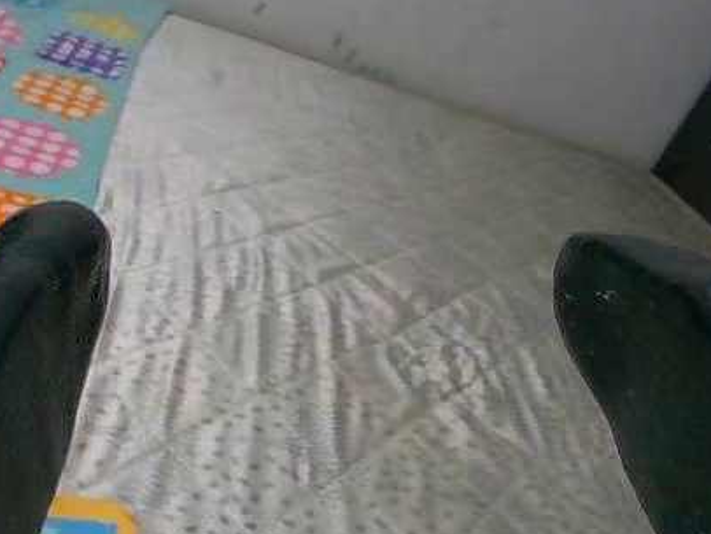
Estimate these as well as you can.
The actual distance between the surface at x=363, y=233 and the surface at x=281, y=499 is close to 441 mm.
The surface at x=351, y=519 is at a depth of 544 mm.
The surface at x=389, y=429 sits 639 mm from the camera.
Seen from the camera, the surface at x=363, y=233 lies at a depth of 914 mm.
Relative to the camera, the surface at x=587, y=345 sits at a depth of 99 mm.
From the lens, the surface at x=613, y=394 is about 94 mm away.
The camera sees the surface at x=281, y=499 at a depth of 532 mm.
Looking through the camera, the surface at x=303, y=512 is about 532 mm away.
